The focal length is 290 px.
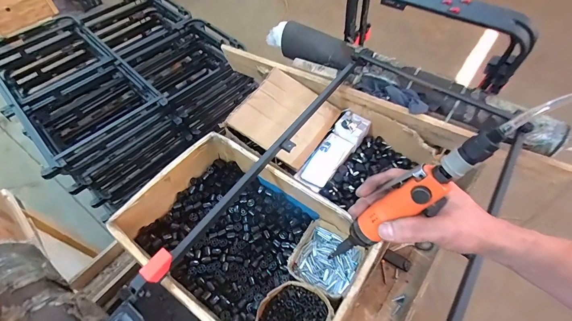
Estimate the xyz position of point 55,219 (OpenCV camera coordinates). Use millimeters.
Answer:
(-1276, 327, 1605)

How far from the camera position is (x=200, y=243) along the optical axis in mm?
750

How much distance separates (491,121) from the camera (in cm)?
80.1

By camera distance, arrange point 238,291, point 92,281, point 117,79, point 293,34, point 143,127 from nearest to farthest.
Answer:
point 238,291
point 92,281
point 293,34
point 143,127
point 117,79

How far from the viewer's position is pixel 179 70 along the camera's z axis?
6.346 feet

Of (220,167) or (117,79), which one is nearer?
(220,167)

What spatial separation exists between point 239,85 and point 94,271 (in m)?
1.142

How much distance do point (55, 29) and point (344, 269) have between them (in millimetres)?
2122

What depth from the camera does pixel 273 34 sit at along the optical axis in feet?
3.682

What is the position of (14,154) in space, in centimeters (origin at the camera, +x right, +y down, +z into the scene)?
(-174.0, -4.0, 185.7)

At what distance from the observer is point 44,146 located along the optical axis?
1.150 metres

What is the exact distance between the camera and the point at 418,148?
2.722 feet

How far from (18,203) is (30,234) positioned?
131 millimetres

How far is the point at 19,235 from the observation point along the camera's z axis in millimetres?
790

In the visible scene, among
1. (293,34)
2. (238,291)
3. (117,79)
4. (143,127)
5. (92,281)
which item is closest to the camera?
(238,291)

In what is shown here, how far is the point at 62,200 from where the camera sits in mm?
1660

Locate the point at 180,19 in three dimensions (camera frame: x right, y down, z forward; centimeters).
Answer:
(-65.7, -87.4, 180.1)

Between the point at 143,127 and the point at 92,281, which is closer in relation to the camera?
the point at 92,281

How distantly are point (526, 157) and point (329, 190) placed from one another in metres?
0.506

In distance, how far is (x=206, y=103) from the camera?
68.59 inches

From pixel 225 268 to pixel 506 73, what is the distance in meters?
0.954

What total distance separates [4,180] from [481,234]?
7.811ft

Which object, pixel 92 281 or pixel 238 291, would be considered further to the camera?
pixel 92 281
